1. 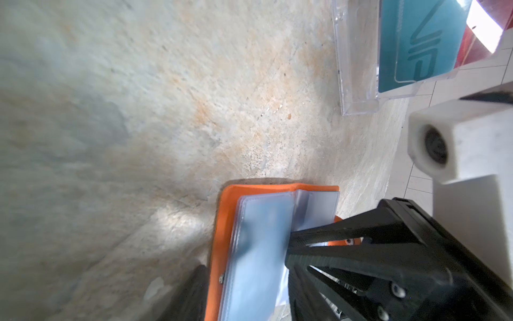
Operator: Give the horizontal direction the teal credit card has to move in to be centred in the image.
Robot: left
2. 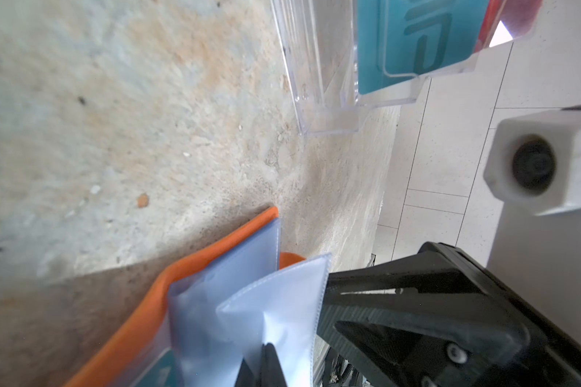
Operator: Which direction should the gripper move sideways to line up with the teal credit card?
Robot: right
